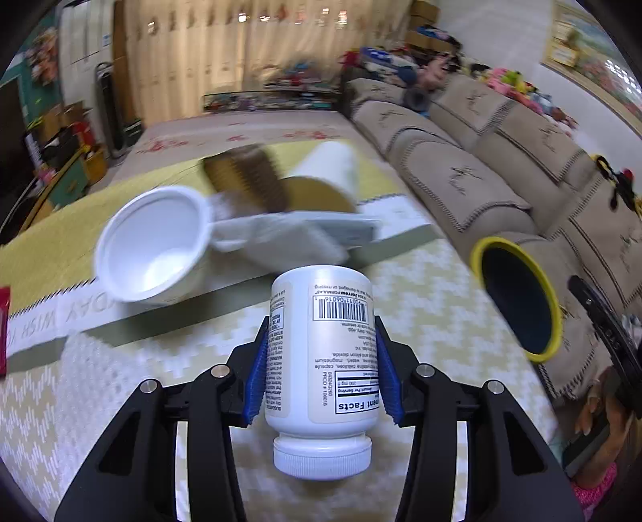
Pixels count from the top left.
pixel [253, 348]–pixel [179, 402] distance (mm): 36
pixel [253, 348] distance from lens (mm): 89
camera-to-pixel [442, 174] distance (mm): 1026
